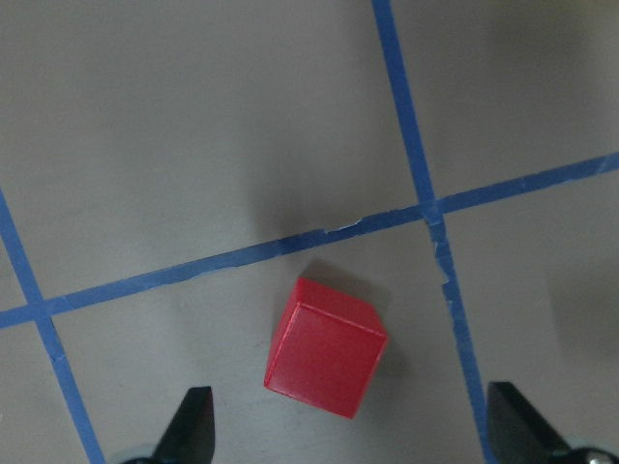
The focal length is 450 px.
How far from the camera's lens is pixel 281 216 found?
0.844ft

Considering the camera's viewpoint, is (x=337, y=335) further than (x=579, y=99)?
No

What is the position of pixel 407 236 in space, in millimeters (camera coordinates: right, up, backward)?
(55, -2, -260)

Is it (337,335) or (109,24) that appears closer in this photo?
(337,335)

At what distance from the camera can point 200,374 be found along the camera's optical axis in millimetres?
272

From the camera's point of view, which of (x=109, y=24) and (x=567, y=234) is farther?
(x=567, y=234)

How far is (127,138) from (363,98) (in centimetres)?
13.3

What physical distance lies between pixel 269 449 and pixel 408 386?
96 mm

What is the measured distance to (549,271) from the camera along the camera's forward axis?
0.27 metres

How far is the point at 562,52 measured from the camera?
0.806ft

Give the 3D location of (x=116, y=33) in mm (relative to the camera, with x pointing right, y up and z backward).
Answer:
(-105, 108, -240)

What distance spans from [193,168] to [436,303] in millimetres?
161

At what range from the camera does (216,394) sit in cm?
27.4

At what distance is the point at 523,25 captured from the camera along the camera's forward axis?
0.798ft

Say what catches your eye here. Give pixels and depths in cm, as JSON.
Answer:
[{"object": "red block", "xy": [324, 349], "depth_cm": 21.7}]

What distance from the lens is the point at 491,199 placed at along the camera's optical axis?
258 millimetres

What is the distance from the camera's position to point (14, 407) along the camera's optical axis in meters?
0.27

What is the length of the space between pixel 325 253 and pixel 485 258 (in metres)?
0.09
